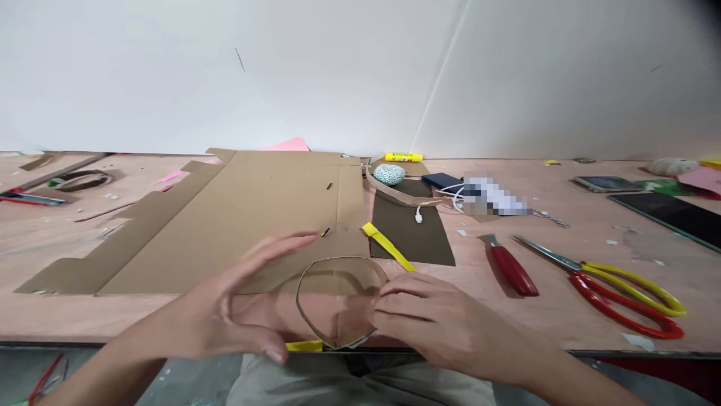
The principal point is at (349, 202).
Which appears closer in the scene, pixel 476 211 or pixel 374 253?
pixel 374 253

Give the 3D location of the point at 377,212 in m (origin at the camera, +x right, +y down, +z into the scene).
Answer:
(0.062, 0.028, 0.389)

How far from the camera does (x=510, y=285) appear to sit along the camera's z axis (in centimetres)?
26.5

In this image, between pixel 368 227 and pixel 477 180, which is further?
pixel 477 180

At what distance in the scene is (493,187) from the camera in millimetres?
437

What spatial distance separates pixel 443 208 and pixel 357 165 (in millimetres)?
269

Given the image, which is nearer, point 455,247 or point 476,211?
point 455,247

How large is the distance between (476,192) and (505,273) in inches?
11.03

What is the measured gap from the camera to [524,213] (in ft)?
1.301

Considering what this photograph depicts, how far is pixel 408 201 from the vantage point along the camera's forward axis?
0.390m

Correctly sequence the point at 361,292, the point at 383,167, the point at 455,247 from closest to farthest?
the point at 361,292 < the point at 455,247 < the point at 383,167

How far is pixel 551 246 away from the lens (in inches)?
12.77

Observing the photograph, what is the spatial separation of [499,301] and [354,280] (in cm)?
20.7

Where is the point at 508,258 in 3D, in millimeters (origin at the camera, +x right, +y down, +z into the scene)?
(261, 122, 291)

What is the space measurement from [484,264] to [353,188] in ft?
1.019

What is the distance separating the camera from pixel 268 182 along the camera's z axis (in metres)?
0.435

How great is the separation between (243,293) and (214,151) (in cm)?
54.7

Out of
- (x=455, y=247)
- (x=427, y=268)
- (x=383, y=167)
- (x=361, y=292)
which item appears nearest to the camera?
(x=361, y=292)

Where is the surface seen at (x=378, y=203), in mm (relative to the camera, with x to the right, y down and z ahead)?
(68, 4, 411)

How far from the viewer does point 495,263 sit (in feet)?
0.969

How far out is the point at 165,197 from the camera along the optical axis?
39.8cm

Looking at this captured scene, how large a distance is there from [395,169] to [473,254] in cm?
28.1

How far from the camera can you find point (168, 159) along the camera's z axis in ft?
1.874
